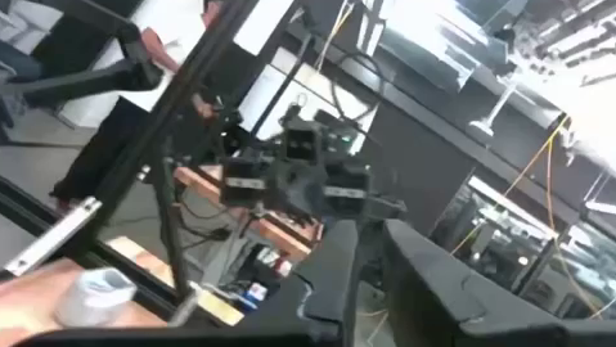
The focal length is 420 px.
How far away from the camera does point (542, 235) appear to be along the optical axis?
13.199 ft

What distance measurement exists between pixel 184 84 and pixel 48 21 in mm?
3428

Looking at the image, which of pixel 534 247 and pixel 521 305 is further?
pixel 534 247

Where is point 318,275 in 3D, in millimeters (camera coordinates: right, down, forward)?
(2, 18, 75)

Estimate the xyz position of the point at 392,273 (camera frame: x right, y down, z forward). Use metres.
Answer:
(0.019, 0.022, 0.091)

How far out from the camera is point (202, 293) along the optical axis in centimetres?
84.7

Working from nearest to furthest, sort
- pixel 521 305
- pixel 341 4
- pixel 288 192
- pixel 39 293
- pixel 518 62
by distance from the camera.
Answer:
pixel 521 305 < pixel 288 192 < pixel 39 293 < pixel 518 62 < pixel 341 4

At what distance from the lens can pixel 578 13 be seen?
2.58m

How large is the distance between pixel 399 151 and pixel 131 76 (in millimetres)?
3532

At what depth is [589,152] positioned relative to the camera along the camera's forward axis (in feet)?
12.64

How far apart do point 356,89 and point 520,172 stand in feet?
5.99

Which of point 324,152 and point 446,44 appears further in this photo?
point 446,44

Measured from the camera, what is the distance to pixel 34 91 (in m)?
0.78

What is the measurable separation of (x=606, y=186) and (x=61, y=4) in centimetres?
469.0

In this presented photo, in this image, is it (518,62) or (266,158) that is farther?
(518,62)

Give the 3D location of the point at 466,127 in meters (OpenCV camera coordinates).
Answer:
(1.580, -0.455, 4.078)

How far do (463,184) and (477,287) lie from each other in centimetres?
427.9

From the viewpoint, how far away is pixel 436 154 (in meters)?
4.11

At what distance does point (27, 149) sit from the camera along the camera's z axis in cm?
335.3

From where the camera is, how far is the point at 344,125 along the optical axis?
1.959 ft

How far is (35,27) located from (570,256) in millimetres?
5175

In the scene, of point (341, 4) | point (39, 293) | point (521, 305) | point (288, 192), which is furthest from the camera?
point (341, 4)

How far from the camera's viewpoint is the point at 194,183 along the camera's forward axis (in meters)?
2.08
